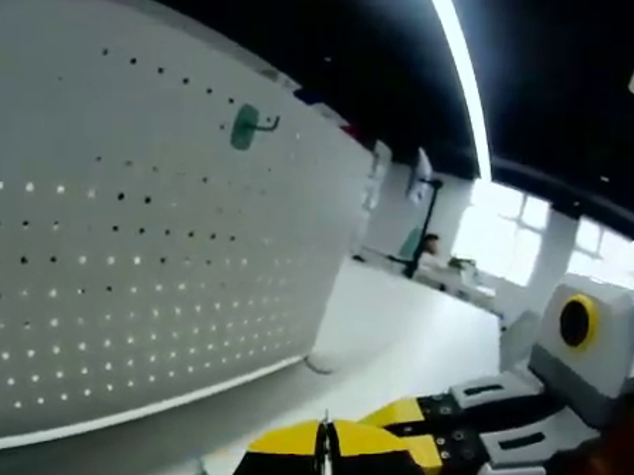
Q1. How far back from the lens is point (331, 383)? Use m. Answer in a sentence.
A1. The estimated depth of point (331, 383) from the camera is 0.45 meters.

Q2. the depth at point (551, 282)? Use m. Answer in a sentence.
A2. Point (551, 282) lies at roughly 3.87 meters from the camera.

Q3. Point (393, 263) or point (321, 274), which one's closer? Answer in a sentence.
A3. From the camera's viewpoint, the closer of point (321, 274) and point (393, 263) is point (321, 274).

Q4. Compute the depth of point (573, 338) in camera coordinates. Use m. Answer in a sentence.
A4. In this image, the depth of point (573, 338) is roughly 0.10 meters.

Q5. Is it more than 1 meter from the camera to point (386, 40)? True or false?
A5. true

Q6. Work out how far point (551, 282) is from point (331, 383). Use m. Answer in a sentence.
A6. distance from point (551, 282) to point (331, 383) is roughly 5.18 meters

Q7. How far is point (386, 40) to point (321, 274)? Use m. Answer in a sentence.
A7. The direct distance between point (386, 40) and point (321, 274) works out to 3.13 meters.

